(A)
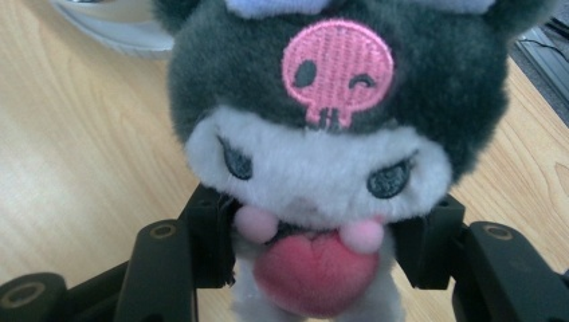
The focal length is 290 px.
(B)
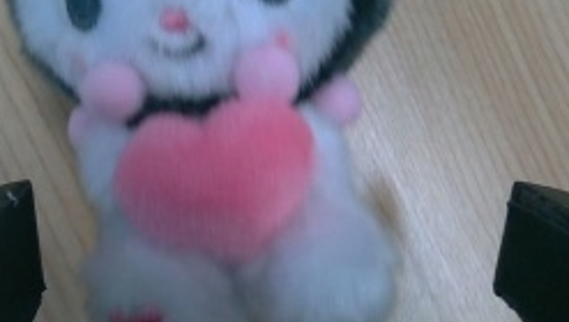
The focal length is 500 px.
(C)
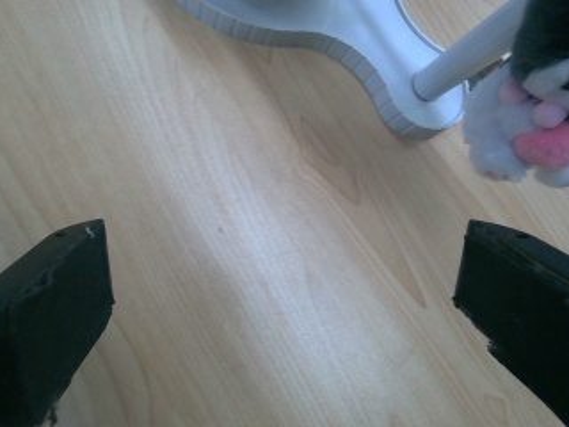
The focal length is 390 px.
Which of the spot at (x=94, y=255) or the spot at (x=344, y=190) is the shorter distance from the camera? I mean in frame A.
spot at (x=344, y=190)
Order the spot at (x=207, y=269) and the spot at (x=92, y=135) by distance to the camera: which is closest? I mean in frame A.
spot at (x=207, y=269)
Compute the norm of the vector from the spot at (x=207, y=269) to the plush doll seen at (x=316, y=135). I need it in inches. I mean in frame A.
1.8
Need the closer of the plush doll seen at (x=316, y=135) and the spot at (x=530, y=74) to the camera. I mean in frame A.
plush doll seen at (x=316, y=135)
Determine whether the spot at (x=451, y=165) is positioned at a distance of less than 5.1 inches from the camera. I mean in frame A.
yes
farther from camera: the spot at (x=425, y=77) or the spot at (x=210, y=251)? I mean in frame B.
spot at (x=425, y=77)
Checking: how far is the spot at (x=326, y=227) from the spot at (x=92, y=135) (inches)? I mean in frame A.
7.8
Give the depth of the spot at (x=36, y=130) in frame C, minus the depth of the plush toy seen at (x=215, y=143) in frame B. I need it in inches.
4.2
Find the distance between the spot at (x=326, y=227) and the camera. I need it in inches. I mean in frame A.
2.9
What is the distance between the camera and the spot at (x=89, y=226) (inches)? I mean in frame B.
4.7
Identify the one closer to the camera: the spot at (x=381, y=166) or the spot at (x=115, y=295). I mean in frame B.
spot at (x=115, y=295)
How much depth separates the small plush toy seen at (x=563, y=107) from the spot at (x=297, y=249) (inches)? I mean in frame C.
2.6
